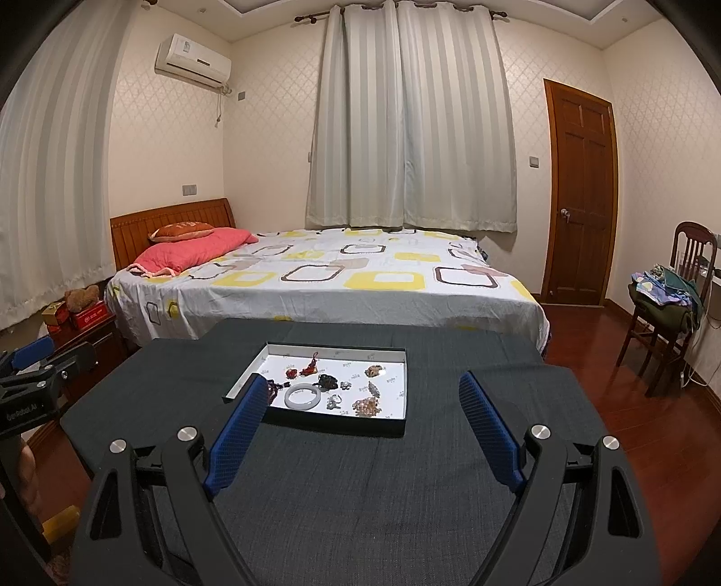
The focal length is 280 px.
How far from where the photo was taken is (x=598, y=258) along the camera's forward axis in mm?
1837

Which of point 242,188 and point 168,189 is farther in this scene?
point 242,188

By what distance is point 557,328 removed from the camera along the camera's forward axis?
5.550 feet

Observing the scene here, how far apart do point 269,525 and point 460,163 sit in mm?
2169

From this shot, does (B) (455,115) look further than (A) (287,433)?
Yes

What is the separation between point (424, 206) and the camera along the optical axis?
6.369 feet

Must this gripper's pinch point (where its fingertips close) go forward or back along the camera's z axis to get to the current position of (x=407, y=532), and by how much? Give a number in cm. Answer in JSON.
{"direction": "forward", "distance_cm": 11.2}

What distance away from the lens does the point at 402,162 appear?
185.8cm

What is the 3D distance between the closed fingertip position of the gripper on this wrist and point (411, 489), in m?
0.278

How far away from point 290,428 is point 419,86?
223.1 centimetres

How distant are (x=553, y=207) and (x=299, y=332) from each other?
2197 millimetres

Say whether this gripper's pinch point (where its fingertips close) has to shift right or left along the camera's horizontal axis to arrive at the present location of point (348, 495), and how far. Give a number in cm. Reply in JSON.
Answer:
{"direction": "left", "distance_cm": 2.2}

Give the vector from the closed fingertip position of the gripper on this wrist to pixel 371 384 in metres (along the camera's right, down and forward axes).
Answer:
(0.013, 0.122, 0.390)

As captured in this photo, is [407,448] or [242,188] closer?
[407,448]

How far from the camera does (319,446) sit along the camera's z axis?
38.0 cm

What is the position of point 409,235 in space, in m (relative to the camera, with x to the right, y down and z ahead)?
(0.316, -0.464, 1.875)

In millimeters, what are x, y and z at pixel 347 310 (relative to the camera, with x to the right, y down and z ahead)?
(-50, 25, 824)

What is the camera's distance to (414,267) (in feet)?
3.399

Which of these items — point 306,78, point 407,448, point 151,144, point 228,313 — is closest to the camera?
point 407,448

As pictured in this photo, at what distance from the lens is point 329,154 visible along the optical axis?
1.926 meters

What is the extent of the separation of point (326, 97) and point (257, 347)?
6.712 feet

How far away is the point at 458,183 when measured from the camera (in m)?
1.830

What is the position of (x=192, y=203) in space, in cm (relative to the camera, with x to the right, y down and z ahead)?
(-138.1, -79.3, 179.9)

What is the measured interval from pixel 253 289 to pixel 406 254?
730mm

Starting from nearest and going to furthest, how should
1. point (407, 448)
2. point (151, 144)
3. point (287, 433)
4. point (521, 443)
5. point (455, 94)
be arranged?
point (521, 443)
point (407, 448)
point (287, 433)
point (151, 144)
point (455, 94)

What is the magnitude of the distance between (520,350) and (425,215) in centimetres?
155.6

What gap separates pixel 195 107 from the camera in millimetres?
1562
